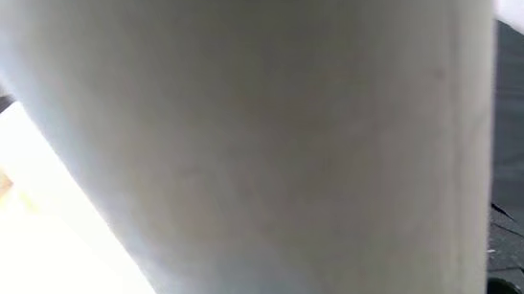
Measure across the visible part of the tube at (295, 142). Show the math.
Real size: about 6.3 cm
Edge pixels: (49, 142), (491, 142)
Size in the image = 491 - 49 = 442 px
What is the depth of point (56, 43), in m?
0.04
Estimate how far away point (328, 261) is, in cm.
5.2
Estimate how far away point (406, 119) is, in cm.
4.7
